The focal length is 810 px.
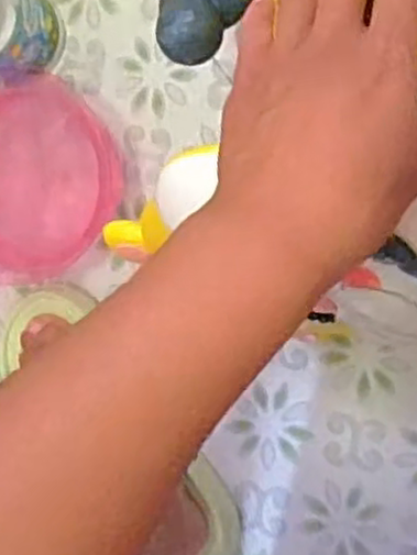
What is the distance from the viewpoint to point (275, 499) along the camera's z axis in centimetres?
71.5

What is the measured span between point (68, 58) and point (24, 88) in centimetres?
5.7

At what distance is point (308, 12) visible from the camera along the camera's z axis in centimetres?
30.8

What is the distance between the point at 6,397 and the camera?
249 millimetres

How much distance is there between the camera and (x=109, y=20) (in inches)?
27.94

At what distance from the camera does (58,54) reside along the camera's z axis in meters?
0.716

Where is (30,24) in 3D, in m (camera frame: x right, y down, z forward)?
(-0.147, -0.208, 0.656)

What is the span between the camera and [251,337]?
0.836 feet

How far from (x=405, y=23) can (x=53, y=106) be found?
0.456m

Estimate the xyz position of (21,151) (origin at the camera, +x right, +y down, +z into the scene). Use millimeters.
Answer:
(-160, -109, 699)

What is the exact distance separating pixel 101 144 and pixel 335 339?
0.849 ft

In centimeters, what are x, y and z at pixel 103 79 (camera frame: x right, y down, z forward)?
(-9.3, -17.6, 70.9)

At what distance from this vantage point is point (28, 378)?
251 mm

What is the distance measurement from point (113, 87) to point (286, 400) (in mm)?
310

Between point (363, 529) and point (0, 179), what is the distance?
1.399ft

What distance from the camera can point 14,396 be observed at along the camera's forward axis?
24.9 centimetres

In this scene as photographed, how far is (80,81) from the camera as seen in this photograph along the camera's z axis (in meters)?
0.719
